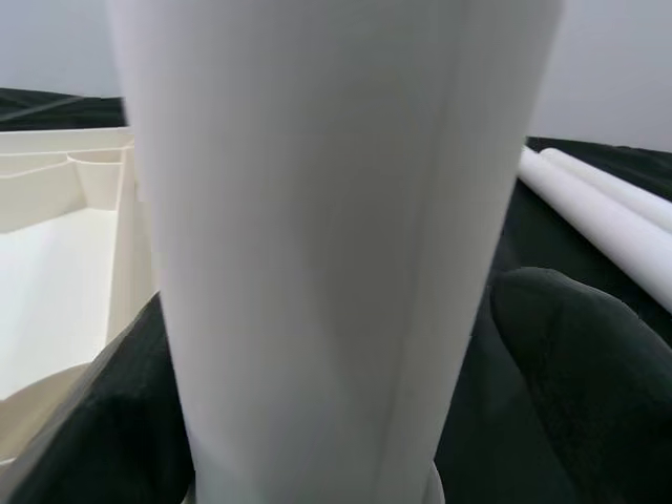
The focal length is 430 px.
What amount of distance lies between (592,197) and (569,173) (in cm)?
5.2

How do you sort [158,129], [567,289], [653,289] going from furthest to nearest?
[653,289] → [567,289] → [158,129]

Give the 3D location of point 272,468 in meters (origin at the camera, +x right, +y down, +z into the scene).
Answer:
(-0.009, 0.032, 0.061)

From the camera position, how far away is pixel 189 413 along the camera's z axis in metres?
0.061

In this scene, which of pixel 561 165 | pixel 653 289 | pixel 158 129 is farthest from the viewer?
pixel 561 165

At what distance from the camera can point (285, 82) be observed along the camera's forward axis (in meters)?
0.046

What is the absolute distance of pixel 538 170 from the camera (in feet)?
1.209

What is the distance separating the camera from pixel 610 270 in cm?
29.1

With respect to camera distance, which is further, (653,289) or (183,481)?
(653,289)

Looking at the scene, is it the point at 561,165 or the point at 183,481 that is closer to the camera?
the point at 183,481

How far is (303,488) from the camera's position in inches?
2.50

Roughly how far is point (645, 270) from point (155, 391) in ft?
0.919

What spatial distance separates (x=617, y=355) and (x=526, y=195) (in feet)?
1.130

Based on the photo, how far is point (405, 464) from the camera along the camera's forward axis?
66 mm

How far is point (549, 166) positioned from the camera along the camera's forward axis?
0.364 metres

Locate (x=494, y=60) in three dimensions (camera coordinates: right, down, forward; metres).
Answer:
(0.019, -0.022, 0.050)

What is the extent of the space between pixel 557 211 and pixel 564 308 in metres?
0.305

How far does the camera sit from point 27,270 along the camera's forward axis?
0.229 m

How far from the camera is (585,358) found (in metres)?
0.068

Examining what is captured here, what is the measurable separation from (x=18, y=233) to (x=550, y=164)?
403mm

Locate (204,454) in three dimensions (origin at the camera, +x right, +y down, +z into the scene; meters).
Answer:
(-0.019, 0.030, 0.062)

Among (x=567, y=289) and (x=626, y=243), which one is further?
(x=626, y=243)

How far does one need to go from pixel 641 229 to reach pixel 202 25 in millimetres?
295
